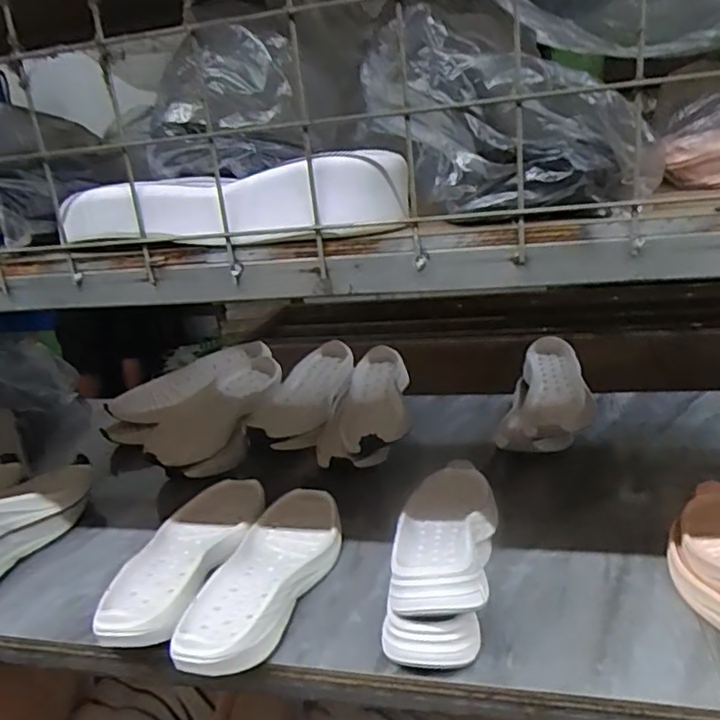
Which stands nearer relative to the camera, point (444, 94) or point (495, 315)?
point (444, 94)

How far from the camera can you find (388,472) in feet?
3.05

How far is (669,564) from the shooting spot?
0.63 meters

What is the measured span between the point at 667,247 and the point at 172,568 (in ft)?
1.97

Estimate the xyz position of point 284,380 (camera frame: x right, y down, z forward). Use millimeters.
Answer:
(-133, 37, 1087)

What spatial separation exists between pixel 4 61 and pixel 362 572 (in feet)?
1.92

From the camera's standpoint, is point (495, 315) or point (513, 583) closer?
point (513, 583)

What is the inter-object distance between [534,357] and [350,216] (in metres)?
0.70

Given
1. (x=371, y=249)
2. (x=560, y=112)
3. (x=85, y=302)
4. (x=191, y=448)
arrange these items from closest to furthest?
(x=560, y=112), (x=371, y=249), (x=85, y=302), (x=191, y=448)

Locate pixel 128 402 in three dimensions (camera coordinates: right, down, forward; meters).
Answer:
(-0.448, 0.082, 1.200)

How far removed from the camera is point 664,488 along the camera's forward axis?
0.85 m

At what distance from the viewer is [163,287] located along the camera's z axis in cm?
47.6

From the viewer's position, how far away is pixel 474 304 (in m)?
2.28

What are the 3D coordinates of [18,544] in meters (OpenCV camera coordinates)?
(-0.433, 0.233, 0.785)

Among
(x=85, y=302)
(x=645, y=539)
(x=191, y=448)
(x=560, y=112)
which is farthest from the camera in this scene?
(x=191, y=448)

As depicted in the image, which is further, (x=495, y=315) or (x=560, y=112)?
(x=495, y=315)

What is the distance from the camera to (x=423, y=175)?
1.534ft

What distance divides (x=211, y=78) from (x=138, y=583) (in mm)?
520

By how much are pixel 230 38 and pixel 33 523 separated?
64.4cm

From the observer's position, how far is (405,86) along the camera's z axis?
0.40 metres

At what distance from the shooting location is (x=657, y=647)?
0.56 m

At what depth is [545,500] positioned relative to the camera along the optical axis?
0.87m
